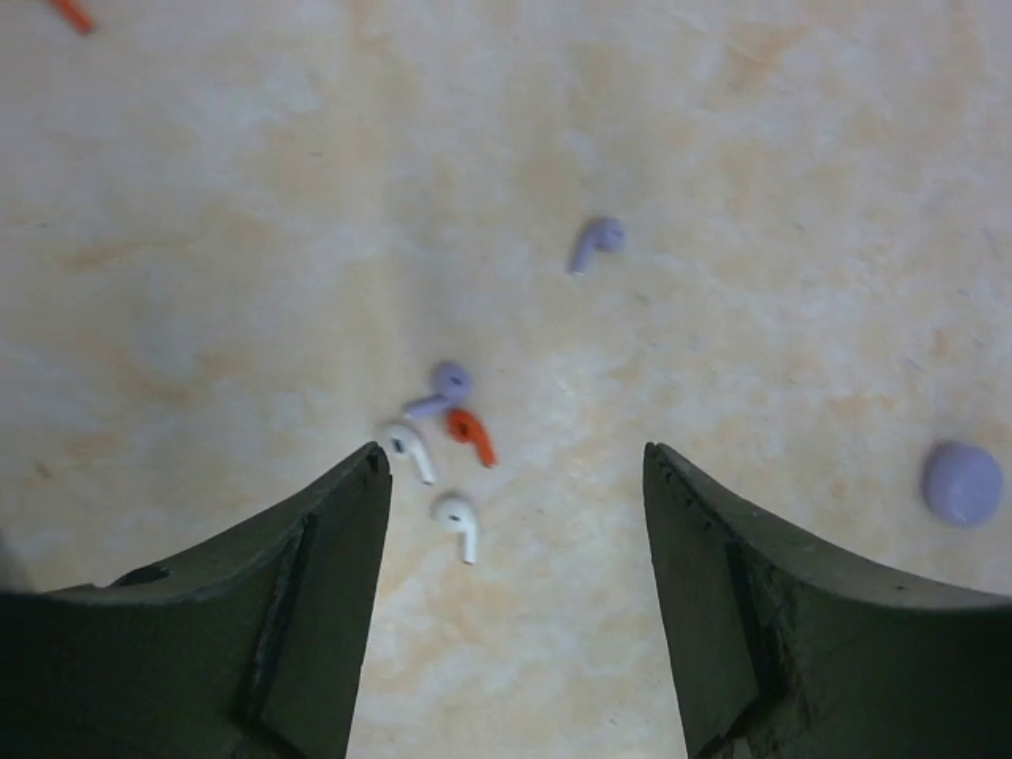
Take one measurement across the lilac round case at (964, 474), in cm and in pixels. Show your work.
Real size ≈ 4.8 cm
Edges: (956, 524), (969, 445)
Size in pixels = sqrt((969 - 956)^2 + (524 - 445)^2) = 80 px
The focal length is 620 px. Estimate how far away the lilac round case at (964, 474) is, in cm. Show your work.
Depth = focal length * real size / size in pixels = 620 * 4.8 / 80 = 37.2 cm
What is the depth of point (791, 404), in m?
0.34
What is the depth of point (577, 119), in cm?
28.9
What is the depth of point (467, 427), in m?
0.28
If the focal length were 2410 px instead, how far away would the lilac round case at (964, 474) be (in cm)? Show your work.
Depth = focal length * real size / size in pixels = 2410 * 4.8 / 80 = 144.6 cm
